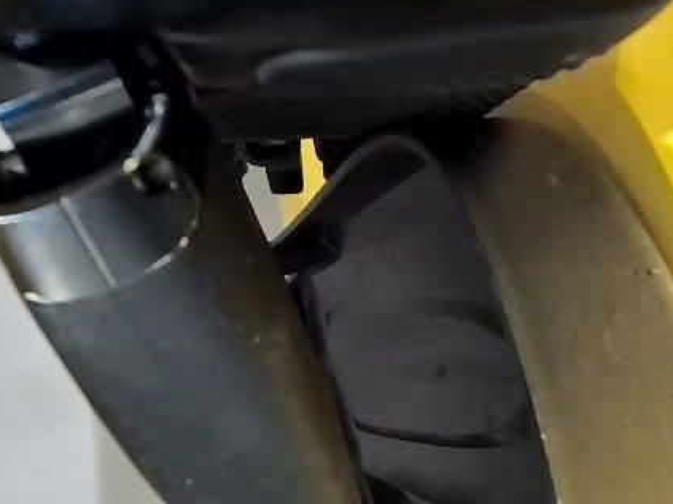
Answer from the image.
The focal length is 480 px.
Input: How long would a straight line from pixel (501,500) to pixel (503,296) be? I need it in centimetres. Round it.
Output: Approx. 9 cm
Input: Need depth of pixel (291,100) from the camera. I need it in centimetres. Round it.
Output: Approx. 6 cm
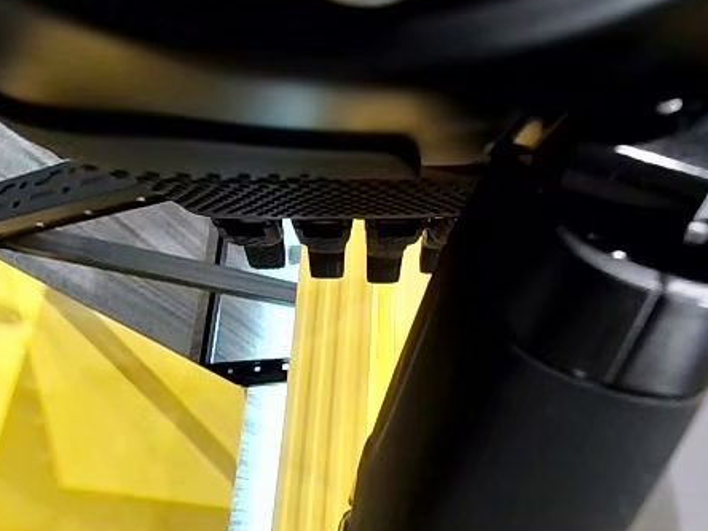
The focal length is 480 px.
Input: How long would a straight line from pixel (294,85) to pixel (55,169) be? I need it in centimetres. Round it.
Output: Approx. 45 cm
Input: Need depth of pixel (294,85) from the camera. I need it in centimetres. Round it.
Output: Approx. 5 cm
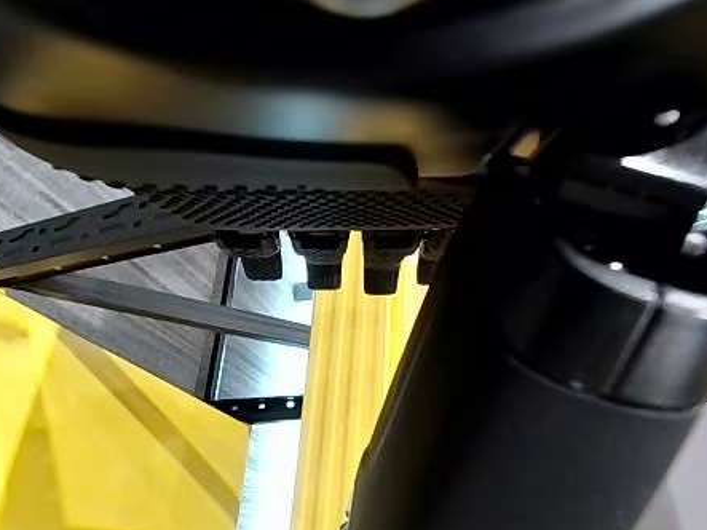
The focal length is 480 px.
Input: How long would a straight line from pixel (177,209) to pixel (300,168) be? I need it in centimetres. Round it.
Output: Approx. 4 cm
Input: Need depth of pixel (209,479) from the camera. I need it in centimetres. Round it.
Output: Approx. 65 cm
